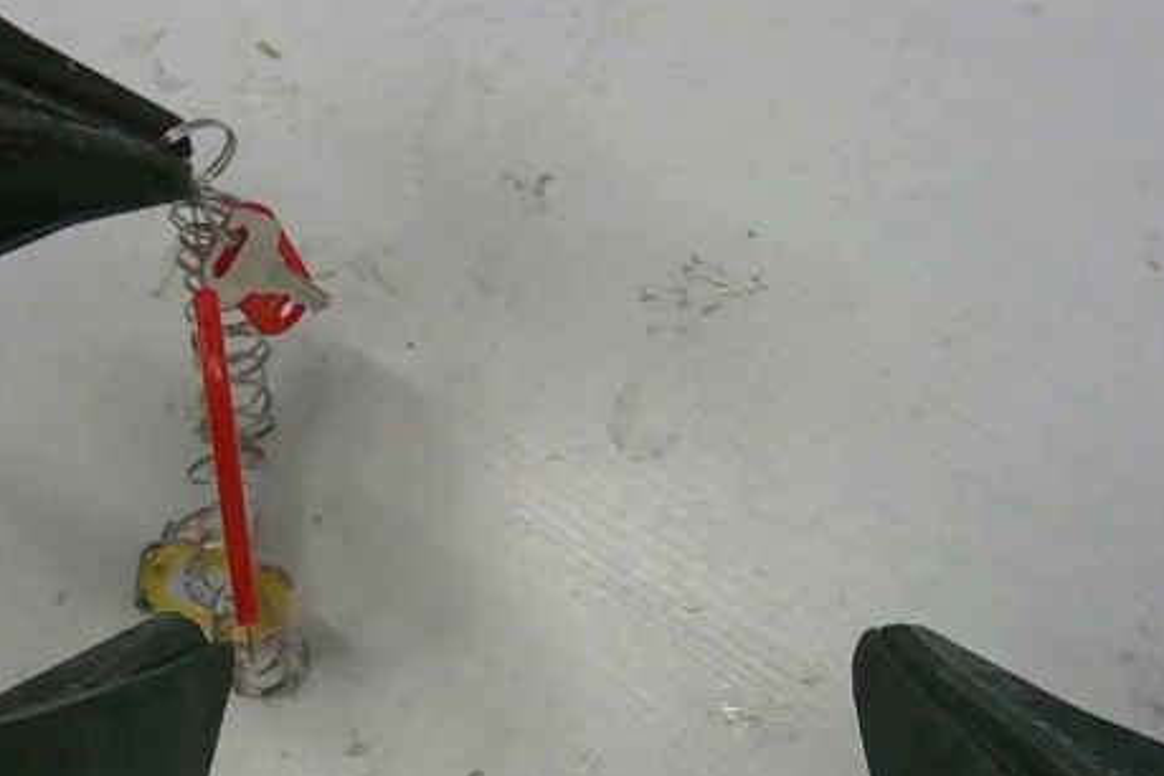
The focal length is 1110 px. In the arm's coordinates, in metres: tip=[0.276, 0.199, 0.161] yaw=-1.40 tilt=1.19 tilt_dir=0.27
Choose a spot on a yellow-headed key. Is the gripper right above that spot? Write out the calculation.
Yellow-headed key: at (181, 576)
Spot straight below the gripper: (681, 746)
Offset right in the image ≈ -0.157 m
Offset up in the image ≈ 0.055 m
Image right, in the arm's axes = (cos(yaw), sin(yaw)) = (cos(-1.40), sin(-1.40)) = (0.170, -0.985)
Image up, in the arm's axes = (-sin(yaw), cos(yaw)) = (0.985, 0.170)
Move = offset right * image right + offset up * image up = -0.157 * (0.170, -0.985) + 0.055 * (0.985, 0.170) = (0.027, 0.164) m
New position = tip + move = (0.276, 0.199) + (0.027, 0.164) = (0.303, 0.363) m
Length of the move = sqrt(0.027^2 + 0.164^2) = 0.166 m
Lined up (within 0.02 m)? 0.166 >= 0.02, so no
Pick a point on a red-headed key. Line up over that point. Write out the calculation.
Red-headed key: at (265, 277)
Spot straight below the gripper: (681, 746)
Offset right in the image ≈ -0.099 m
Offset up in the image ≈ 0.116 m
Image right, in the arm's axes = (cos(yaw), sin(yaw)) = (cos(-1.40), sin(-1.40)) = (0.170, -0.985)
Image up, in the arm's axes = (-sin(yaw), cos(yaw)) = (0.985, 0.170)
Move = offset right * image right + offset up * image up = -0.099 * (0.170, -0.985) + 0.116 * (0.985, 0.170) = (0.097, 0.117) m
New position = tip + move = (0.276, 0.199) + (0.097, 0.117) = (0.373, 0.316) m
Length of the move = sqrt(0.097^2 + 0.117^2) = 0.152 m
Lined up to begin with (within 0.02 m)? 0.152 >= 0.02, so no
